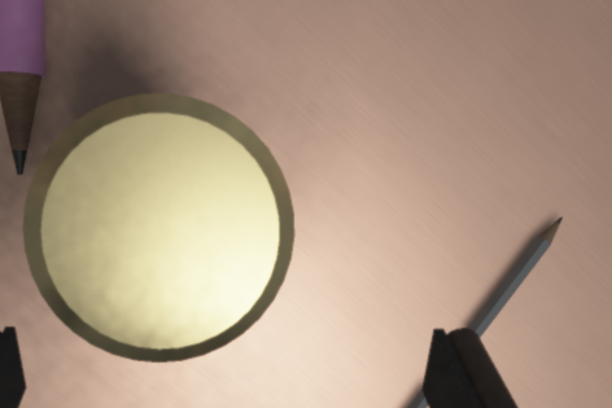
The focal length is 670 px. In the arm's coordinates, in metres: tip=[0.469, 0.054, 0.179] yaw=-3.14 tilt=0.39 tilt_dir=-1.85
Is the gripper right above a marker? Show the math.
Marker: at (17, 44)
Going straight down, the gripper lands at: (187, 264)
Offset right in the image ≈ -0.059 m
Offset up in the image ≈ 0.078 m
Image right, in the arm's axes = (cos(yaw), sin(yaw)) = (cos(-3.14), sin(-3.14)) = (-1.000, -0.002)
Image up, in the arm's axes = (-sin(yaw), cos(yaw)) = (0.002, -1.000)
Move = offset right * image right + offset up * image up = -0.059 * (-1.000, -0.002) + 0.078 * (0.002, -1.000) = (0.059, -0.078) m
New position = tip + move = (0.469, 0.054) + (0.059, -0.078) = (0.528, -0.024) m
Distance to move = sqrt(0.059^2 + (-0.078)^2) = 0.098 m
Lined up (within 0.02 m)? 0.098 >= 0.02, so no
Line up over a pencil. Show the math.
Pencil: at (477, 324)
Going straight down, the gripper lands at: (187, 264)
Offset right in the image ≈ 0.119 m
Offset up in the image ≈ -0.025 m
Image right, in the arm's axes = (cos(yaw), sin(yaw)) = (cos(-3.14), sin(-3.14)) = (-1.000, -0.002)
Image up, in the arm's axes = (-sin(yaw), cos(yaw)) = (0.002, -1.000)
Move = offset right * image right + offset up * image up = 0.119 * (-1.000, -0.002) + (-0.025) * (0.002, -1.000) = (-0.119, 0.025) m
New position = tip + move = (0.469, 0.054) + (-0.119, 0.025) = (0.350, 0.079) m
Distance to move = sqrt((-0.119)^2 + 0.025^2) = 0.122 m
Lined up already (within 0.02 m)? 0.122 >= 0.02, so no
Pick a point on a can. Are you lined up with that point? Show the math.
Can: at (158, 227)
Going straight down, the gripper lands at: (187, 264)
Offset right in the image ≈ -0.013 m
Offset up in the image ≈ 0.026 m
Image right, in the arm's axes = (cos(yaw), sin(yaw)) = (cos(-3.14), sin(-3.14)) = (-1.000, -0.002)
Image up, in the arm's axes = (-sin(yaw), cos(yaw)) = (0.002, -1.000)
Move = offset right * image right + offset up * image up = -0.013 * (-1.000, -0.002) + 0.026 * (0.002, -1.000) = (0.013, -0.026) m
New position = tip + move = (0.469, 0.054) + (0.013, -0.026) = (0.482, 0.028) m
Distance to move = sqrt(0.013^2 + (-0.026)^2) = 0.029 m
Lined up (within 0.02 m)? 0.029 >= 0.02, so no
